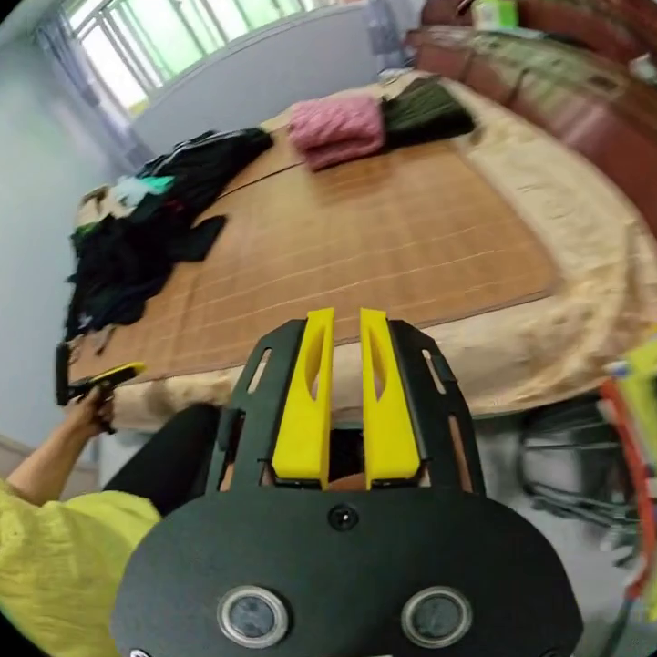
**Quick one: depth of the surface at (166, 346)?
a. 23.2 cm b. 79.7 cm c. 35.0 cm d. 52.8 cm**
b

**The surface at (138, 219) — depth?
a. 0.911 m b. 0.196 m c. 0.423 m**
a

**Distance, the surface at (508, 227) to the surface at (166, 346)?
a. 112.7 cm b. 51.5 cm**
a

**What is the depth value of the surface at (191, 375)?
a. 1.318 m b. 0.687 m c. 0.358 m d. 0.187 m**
b

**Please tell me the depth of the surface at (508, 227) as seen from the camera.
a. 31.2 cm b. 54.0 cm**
b

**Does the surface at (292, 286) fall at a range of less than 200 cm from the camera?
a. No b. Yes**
b

